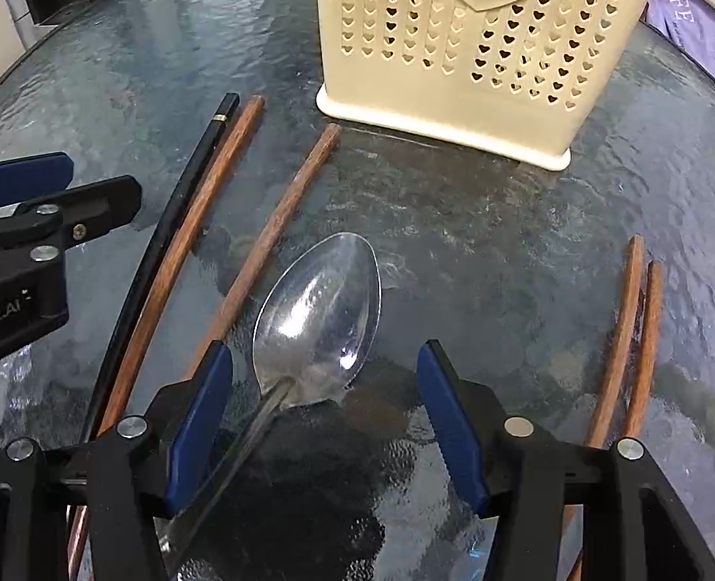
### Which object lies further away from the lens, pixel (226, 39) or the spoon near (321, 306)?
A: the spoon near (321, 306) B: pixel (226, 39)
B: pixel (226, 39)

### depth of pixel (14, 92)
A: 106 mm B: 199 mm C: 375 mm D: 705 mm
B: 199 mm

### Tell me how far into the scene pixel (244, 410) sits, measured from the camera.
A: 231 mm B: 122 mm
B: 122 mm

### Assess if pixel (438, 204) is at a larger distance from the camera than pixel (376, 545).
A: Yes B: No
A: Yes

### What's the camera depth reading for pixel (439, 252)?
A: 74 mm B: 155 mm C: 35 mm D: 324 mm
B: 155 mm

